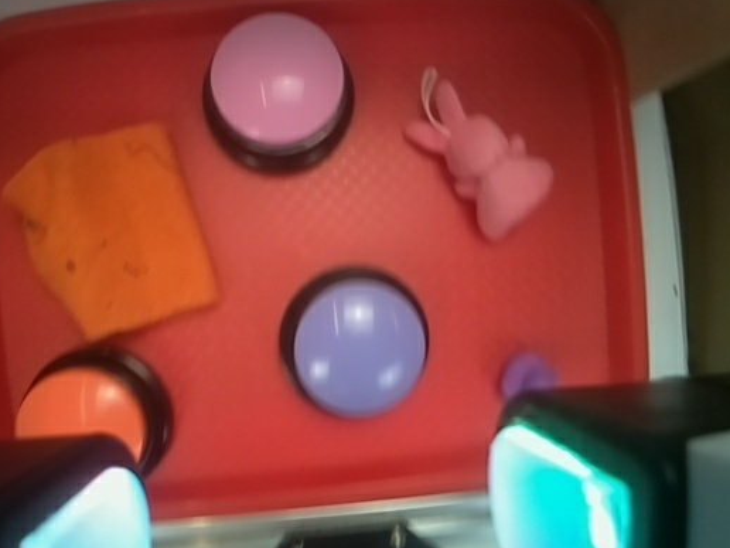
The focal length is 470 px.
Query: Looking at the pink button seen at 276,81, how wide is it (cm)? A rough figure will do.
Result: 7 centimeters
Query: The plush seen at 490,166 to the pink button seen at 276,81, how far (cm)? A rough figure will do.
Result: 12 centimeters
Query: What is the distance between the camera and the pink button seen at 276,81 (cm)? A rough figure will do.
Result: 24 centimeters
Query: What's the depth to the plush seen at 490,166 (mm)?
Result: 252 millimeters
